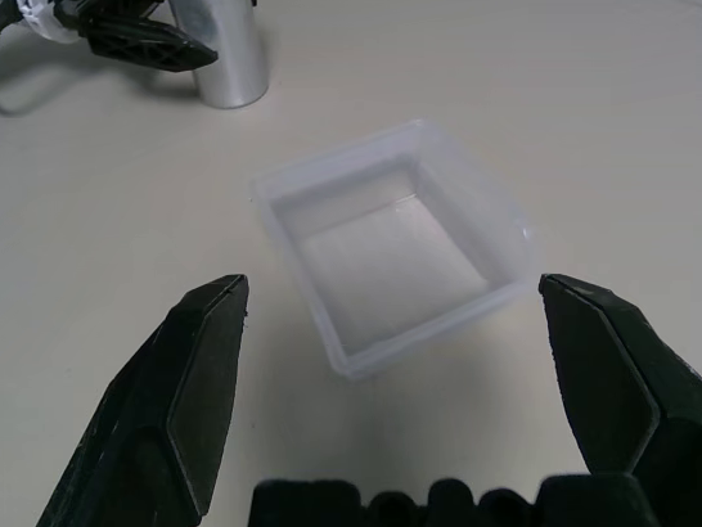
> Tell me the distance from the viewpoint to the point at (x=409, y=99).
35.9 centimetres
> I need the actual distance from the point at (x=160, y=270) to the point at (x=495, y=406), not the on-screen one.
17.8 centimetres
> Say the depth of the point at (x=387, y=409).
20.5 centimetres
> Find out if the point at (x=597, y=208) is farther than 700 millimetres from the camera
no
